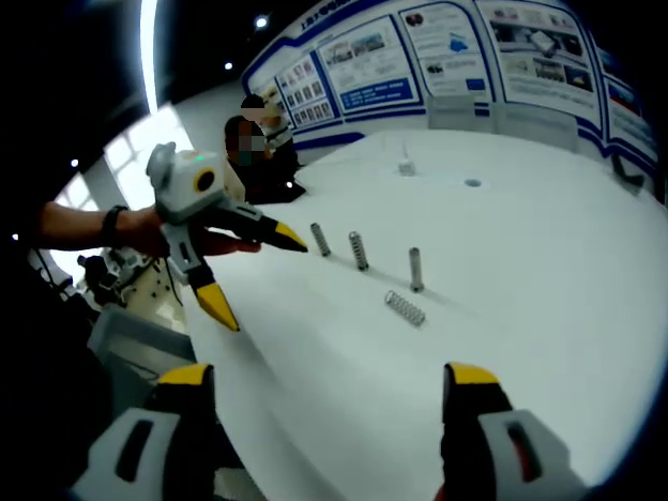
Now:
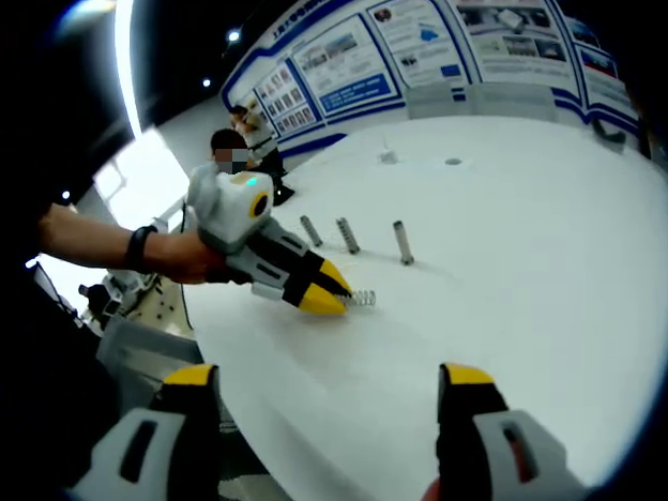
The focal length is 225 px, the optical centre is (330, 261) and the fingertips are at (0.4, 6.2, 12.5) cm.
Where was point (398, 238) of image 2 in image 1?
[412, 264]
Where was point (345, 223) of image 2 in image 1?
[358, 238]
